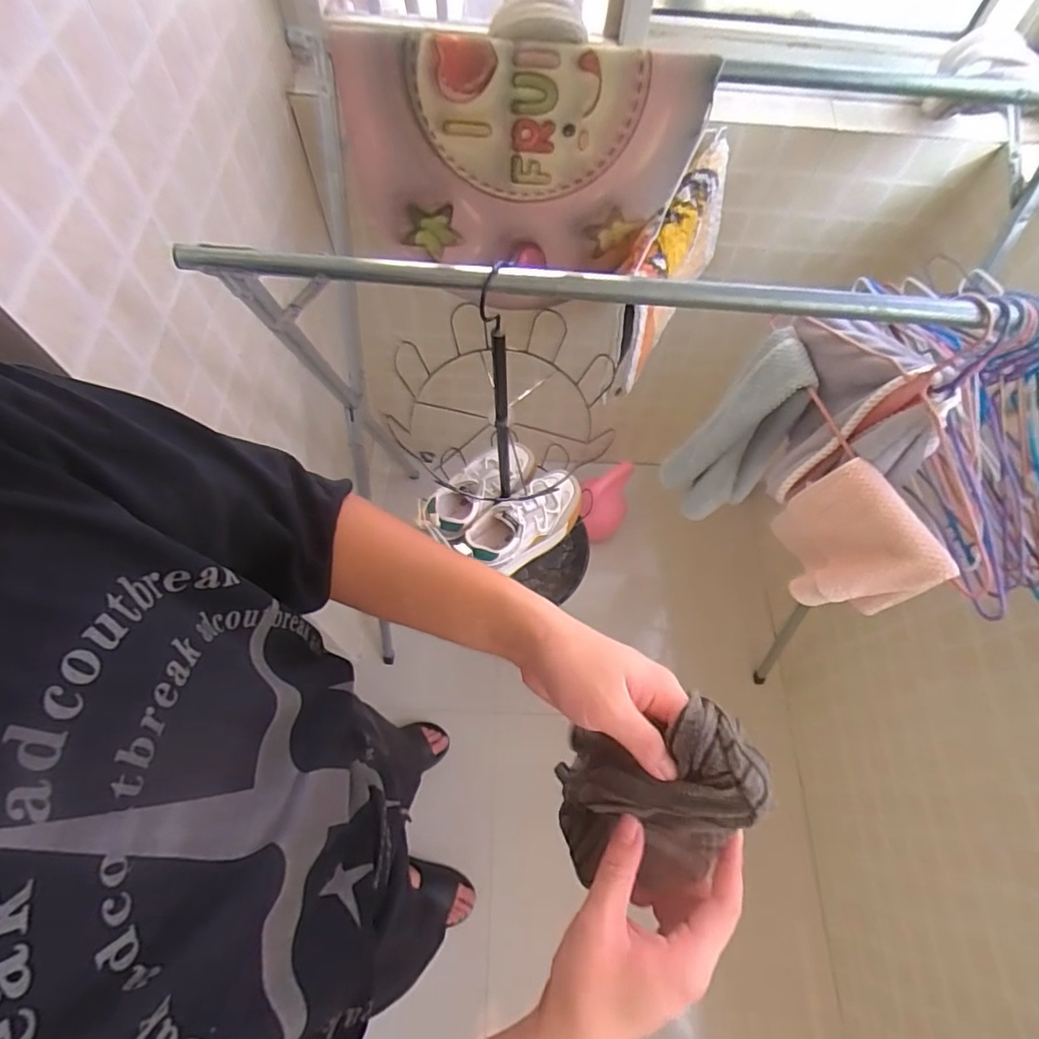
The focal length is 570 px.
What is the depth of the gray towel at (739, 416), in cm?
92.4
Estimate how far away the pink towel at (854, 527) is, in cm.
73.7
